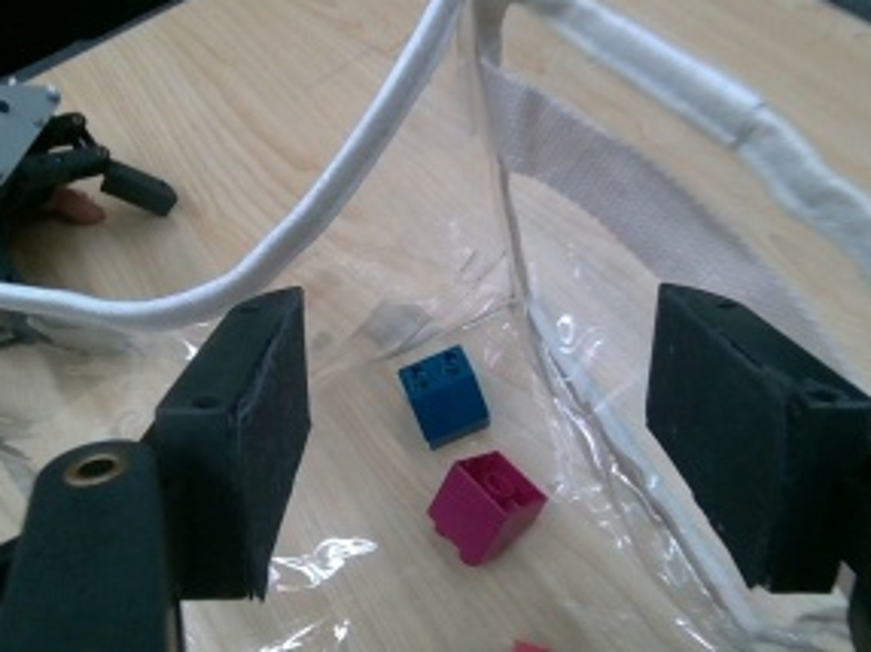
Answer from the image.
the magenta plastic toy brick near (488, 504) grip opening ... 3.9 cm
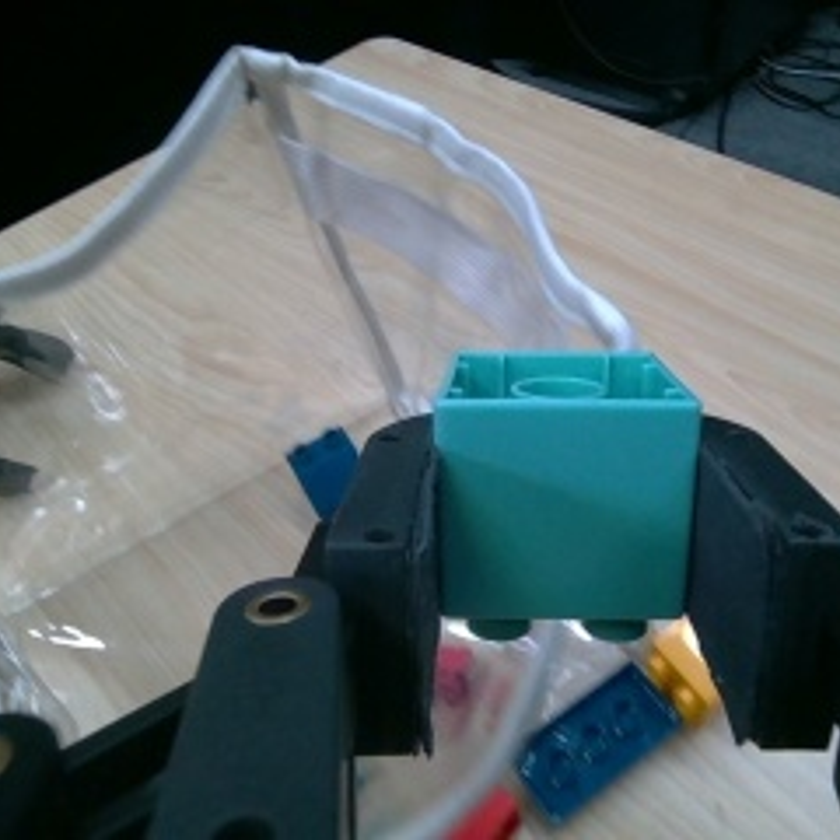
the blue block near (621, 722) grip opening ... 3.2 cm
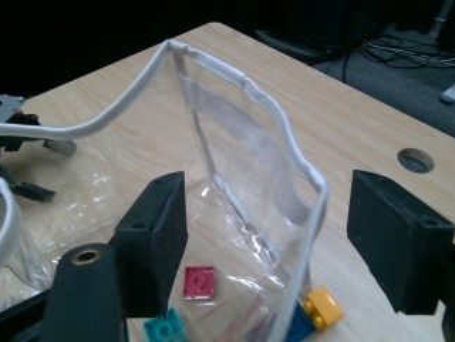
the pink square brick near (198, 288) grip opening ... 3.0 cm
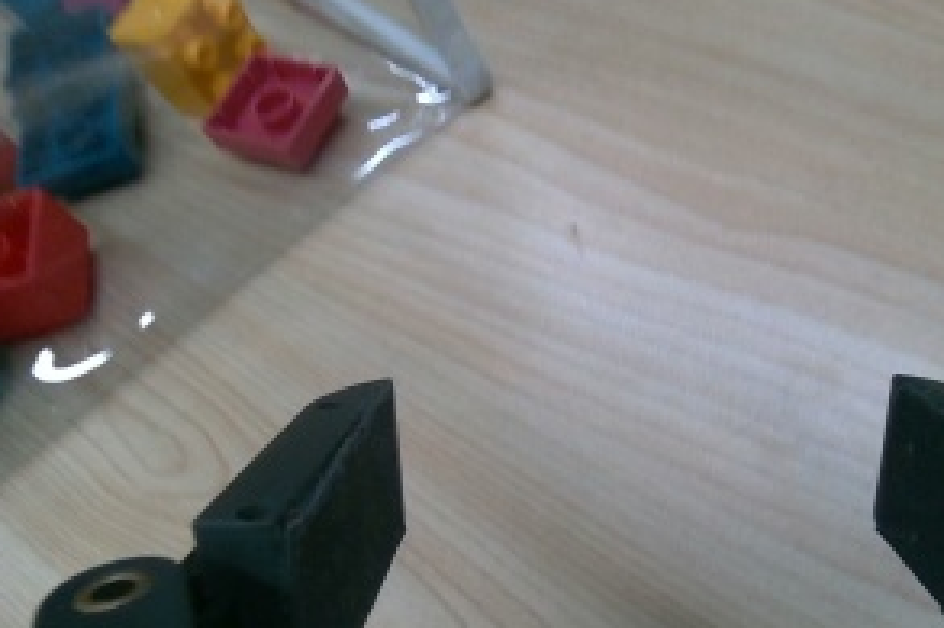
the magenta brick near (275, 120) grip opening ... 3.2 cm
